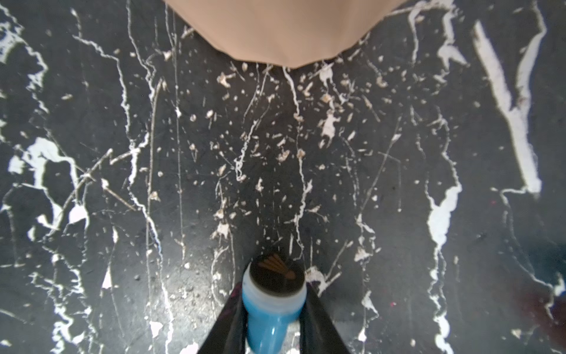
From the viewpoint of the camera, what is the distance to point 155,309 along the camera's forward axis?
98 mm

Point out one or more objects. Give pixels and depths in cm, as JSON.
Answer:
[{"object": "blue stamp", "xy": [269, 309], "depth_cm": 7.4}]

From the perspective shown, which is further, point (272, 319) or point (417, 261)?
point (417, 261)

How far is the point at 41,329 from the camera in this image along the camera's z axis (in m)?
0.098

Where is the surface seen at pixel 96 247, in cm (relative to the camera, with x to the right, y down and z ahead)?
(-8.6, 3.1, 9.5)

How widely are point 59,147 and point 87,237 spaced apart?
0.041 m

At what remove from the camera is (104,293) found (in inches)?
3.82

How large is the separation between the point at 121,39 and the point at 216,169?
0.221 ft

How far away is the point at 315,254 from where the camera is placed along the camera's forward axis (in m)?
0.097

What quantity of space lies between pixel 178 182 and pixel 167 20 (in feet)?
0.220

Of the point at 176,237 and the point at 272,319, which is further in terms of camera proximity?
the point at 176,237

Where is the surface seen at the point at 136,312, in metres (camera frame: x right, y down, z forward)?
(-0.069, 0.062, 0.098)

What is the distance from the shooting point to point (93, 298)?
97 millimetres

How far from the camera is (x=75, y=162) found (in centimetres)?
9.2

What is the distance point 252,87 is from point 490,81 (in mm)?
110

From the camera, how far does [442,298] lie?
0.327ft

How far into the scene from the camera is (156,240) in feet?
0.312
